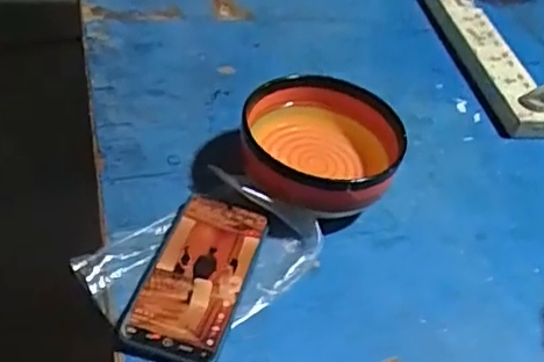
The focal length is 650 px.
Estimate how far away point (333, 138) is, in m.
0.562
